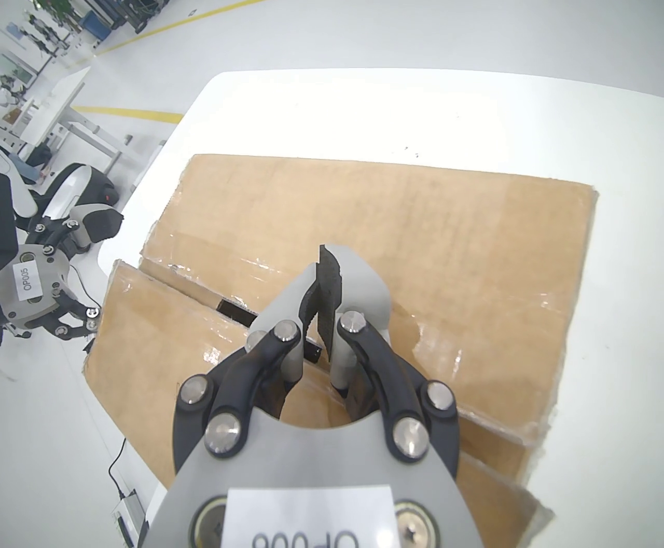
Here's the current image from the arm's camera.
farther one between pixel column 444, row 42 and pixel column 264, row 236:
pixel column 444, row 42
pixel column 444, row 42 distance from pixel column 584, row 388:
160.3 centimeters
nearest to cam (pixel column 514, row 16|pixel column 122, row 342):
pixel column 122, row 342
